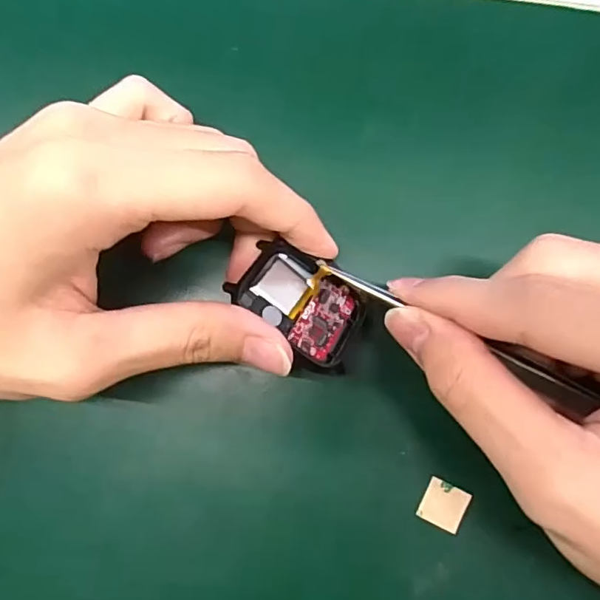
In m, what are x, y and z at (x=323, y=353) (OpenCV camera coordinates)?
(0.008, 0.018, 0.177)

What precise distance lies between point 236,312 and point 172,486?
0.254ft

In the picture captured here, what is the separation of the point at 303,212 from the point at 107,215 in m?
0.063

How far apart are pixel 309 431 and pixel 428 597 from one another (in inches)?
2.81

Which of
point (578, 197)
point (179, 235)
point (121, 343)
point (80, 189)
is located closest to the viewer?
point (80, 189)

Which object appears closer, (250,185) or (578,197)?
(250,185)

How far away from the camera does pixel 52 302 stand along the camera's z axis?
0.147 metres

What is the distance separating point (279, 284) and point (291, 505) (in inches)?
3.24

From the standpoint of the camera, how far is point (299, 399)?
199mm

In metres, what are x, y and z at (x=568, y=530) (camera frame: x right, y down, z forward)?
(0.070, 0.060, 0.137)

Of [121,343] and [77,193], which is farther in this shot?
[121,343]

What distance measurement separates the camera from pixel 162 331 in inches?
6.14

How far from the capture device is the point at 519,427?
0.142m

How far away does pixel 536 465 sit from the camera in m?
0.139

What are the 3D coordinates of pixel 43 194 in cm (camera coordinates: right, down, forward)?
(-6.3, -2.6, 12.9)

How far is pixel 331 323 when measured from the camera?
18.3cm

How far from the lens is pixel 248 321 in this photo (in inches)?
6.37

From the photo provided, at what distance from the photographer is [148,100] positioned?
0.621 ft

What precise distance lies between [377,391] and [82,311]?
11.0 cm

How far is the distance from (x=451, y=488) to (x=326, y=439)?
49mm

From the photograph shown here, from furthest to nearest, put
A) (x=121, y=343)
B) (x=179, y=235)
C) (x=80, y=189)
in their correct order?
(x=179, y=235) > (x=121, y=343) > (x=80, y=189)

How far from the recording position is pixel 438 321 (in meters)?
0.162

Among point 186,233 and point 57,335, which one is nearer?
point 57,335
